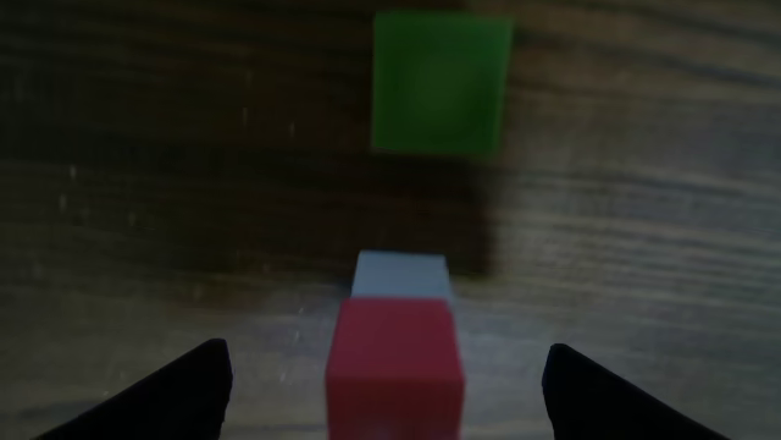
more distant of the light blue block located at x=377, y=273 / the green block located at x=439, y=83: The light blue block
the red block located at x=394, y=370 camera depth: 0.071 meters
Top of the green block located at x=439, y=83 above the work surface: 0.025 meters
